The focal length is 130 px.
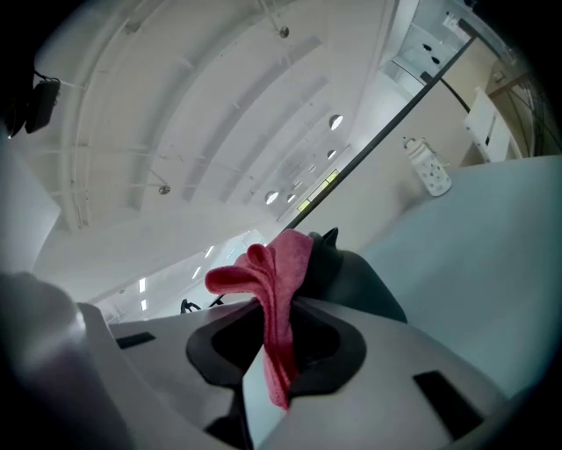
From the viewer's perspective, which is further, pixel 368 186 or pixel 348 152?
pixel 348 152

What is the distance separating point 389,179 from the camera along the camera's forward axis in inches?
14.49

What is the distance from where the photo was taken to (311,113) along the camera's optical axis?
3553mm

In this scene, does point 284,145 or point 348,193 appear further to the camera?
point 284,145

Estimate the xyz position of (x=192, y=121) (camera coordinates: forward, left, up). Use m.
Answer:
(1.802, 1.645, 2.033)

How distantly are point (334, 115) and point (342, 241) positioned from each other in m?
4.188

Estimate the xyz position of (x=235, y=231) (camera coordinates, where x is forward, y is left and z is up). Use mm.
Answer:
(4167, 1444, -61)

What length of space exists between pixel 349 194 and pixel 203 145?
3307mm

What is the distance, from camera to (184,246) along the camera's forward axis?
250.0 centimetres

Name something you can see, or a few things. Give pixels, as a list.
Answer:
- dark kettle [356,276]
- white power strip [428,171]
- pink cloth [274,295]

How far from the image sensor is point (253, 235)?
5.599 metres

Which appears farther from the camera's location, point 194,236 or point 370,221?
point 194,236

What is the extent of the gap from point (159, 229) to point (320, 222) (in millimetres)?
3146

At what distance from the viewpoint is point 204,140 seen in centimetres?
233.5

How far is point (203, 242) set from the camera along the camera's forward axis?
116.41 inches

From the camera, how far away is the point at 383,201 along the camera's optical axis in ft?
1.283

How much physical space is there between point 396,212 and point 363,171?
188mm

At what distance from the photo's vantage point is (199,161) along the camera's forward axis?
2631 millimetres
